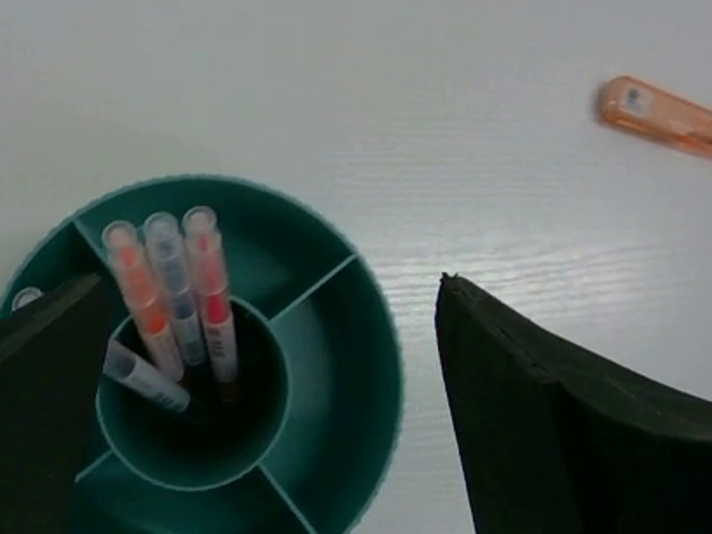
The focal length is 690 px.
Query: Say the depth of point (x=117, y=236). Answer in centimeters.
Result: Roughly 17.7 centimeters
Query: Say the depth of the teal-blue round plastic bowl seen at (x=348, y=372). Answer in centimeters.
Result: Roughly 28.2 centimeters
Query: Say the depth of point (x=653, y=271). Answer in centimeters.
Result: Roughly 38.1 centimeters
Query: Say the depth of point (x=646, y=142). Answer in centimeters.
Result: Roughly 38.9 centimeters
